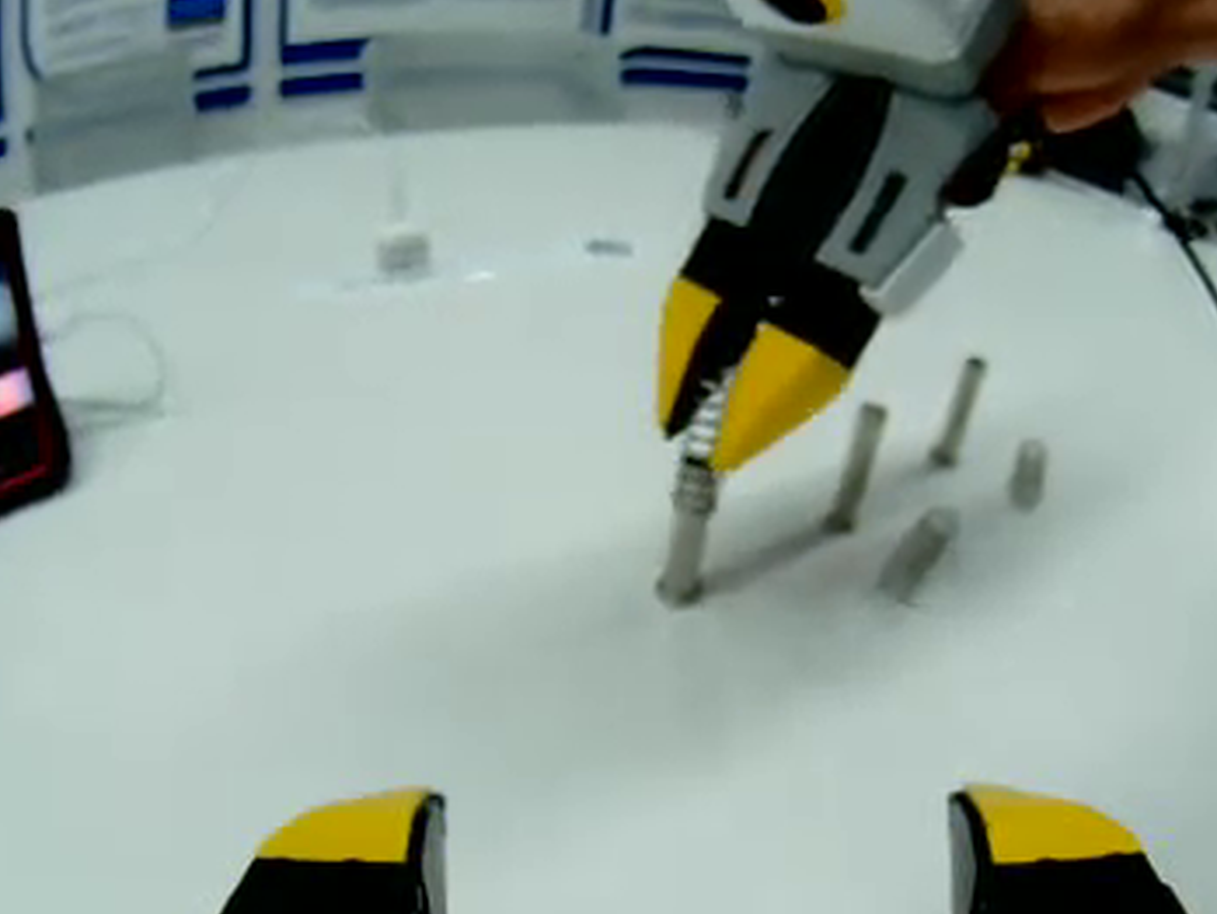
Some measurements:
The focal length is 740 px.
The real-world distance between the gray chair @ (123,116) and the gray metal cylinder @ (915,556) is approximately one thousand nine hundred sixteen millimetres.
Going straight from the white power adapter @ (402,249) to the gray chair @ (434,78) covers six hundred sixty-seven millimetres.
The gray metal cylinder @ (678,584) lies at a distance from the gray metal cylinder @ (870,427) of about ninety-seven millimetres.
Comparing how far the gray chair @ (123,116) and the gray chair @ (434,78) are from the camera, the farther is the gray chair @ (123,116).
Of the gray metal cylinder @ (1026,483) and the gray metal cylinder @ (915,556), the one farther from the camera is the gray metal cylinder @ (1026,483).
